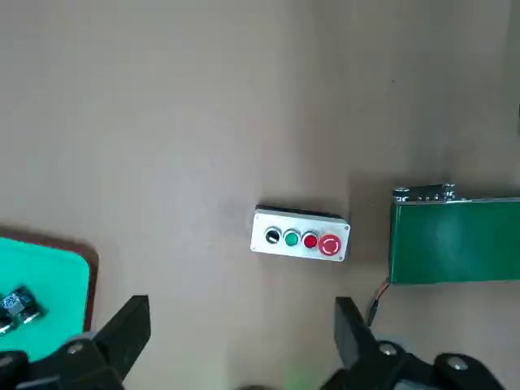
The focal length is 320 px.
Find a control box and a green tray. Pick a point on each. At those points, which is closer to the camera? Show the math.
Control box: pixel (286, 231), depth ≈ 55.4 cm
Green tray: pixel (54, 274), depth ≈ 63.1 cm
Compare the depths: 55.4 < 63.1
Closer to the camera: control box
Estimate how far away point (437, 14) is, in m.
0.547
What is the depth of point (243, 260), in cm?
63.9
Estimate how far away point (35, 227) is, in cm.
62.0
